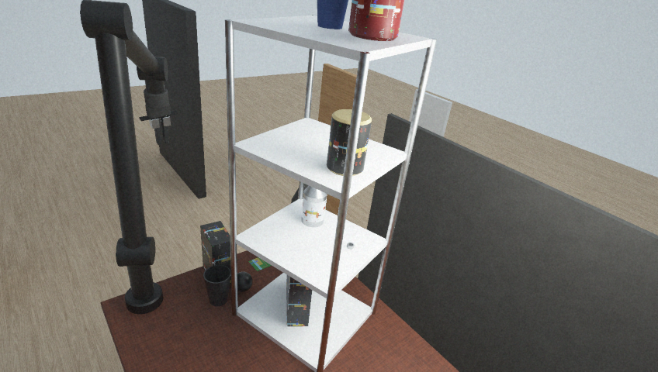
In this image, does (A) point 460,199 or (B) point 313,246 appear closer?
(B) point 313,246

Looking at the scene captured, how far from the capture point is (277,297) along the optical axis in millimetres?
1121

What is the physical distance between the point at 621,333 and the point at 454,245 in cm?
49.5

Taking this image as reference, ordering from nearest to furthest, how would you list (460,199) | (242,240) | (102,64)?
(102,64), (242,240), (460,199)

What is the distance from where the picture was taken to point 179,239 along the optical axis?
8.118 feet

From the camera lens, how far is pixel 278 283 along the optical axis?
116.9 centimetres

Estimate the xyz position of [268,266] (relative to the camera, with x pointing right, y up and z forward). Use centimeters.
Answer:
(-19.0, -25.1, 124.7)

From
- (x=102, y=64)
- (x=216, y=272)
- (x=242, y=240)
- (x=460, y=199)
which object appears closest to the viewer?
(x=102, y=64)

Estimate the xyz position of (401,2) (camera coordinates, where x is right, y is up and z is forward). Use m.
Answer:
(0.120, 0.304, 0.662)

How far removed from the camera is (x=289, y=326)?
1.037 metres

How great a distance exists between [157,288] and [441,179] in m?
0.917

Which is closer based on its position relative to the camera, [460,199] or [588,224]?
[588,224]

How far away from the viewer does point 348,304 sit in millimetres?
1123

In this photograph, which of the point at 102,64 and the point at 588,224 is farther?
the point at 588,224

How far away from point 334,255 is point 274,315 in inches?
15.95

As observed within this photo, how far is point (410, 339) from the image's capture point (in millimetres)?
1059

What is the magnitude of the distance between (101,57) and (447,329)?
135.3cm

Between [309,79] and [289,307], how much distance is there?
565mm

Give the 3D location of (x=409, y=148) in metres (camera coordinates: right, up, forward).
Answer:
(0.175, 0.082, 0.869)

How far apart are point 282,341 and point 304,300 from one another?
0.117m

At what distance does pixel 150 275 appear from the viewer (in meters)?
1.028

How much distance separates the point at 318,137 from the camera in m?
0.908

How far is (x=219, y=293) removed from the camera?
105.9 cm
